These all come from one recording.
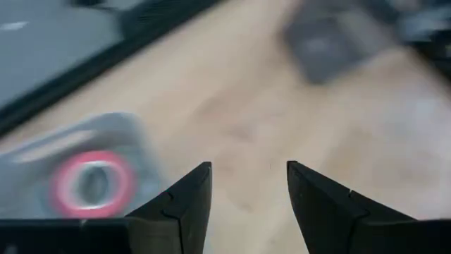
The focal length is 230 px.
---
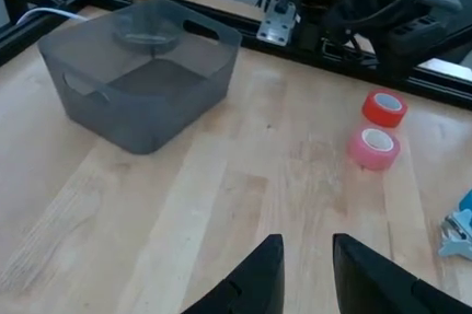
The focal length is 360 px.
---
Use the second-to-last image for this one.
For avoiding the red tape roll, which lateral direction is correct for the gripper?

right

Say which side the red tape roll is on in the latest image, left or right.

right

